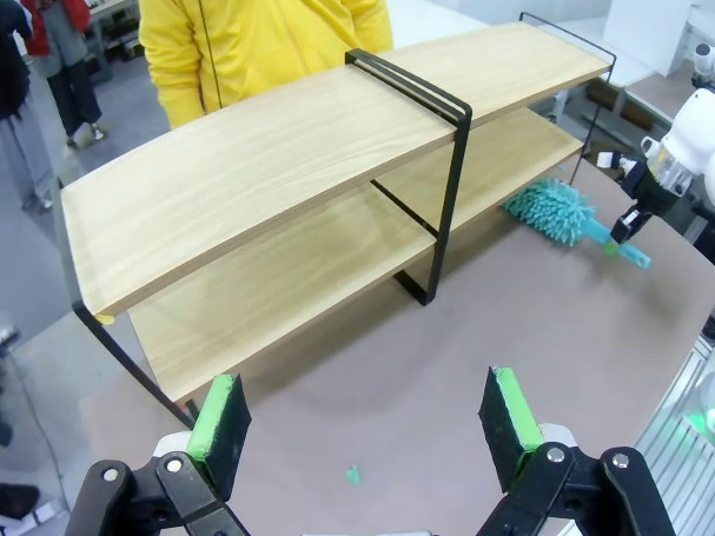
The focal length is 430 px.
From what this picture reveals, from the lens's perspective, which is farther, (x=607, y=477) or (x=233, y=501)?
(x=233, y=501)

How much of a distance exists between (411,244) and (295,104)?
238 mm

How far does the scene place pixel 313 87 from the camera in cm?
49.5

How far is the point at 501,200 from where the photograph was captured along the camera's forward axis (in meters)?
0.626

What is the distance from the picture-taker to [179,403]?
1.453 ft

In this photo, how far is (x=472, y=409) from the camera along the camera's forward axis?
1.926 feet

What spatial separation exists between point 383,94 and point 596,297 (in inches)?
20.95

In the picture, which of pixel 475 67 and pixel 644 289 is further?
pixel 644 289

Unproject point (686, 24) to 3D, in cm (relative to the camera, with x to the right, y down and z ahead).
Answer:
(125.4, -93.1, 107.5)

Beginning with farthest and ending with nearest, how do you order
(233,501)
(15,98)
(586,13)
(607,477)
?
(586,13), (15,98), (233,501), (607,477)

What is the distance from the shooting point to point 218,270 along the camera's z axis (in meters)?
0.552

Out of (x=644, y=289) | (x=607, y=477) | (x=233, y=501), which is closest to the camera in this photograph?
(x=607, y=477)

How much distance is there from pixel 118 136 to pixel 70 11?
0.888 meters

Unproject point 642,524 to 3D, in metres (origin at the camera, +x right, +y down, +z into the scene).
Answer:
(0.060, 0.054, 0.063)

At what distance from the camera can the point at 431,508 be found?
501 mm

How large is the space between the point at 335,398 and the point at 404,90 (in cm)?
43.1

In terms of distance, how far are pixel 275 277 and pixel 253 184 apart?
18.1 centimetres

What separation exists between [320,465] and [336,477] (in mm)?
27

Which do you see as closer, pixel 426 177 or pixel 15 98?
pixel 426 177

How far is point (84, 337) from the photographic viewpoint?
1426 mm

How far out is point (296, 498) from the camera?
512 millimetres

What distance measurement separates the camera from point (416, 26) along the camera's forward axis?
1449 millimetres

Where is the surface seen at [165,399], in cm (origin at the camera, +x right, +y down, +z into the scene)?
(-21.2, 14.6, 42.5)
